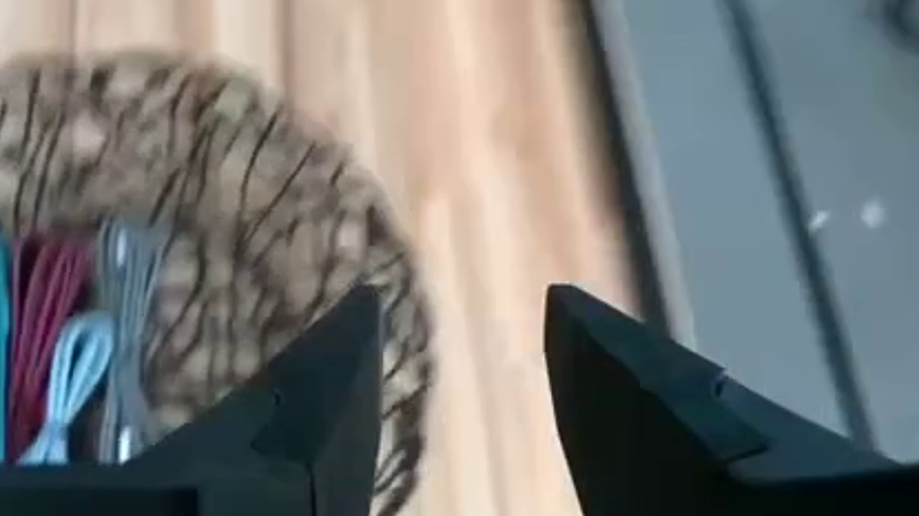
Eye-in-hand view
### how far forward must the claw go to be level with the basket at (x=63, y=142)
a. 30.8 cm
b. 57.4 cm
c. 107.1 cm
a

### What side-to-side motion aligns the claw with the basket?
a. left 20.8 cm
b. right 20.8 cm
a

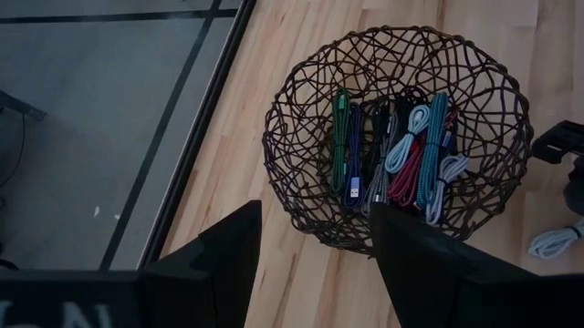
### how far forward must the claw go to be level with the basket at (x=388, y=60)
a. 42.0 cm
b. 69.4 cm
a

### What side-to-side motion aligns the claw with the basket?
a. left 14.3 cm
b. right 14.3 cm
b

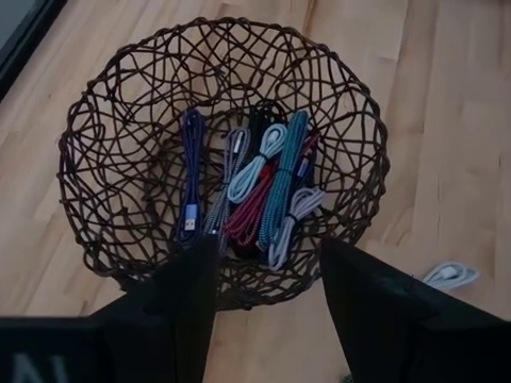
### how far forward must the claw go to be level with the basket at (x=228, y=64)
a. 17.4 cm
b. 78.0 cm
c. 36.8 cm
c

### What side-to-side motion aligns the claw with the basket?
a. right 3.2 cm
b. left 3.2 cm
b

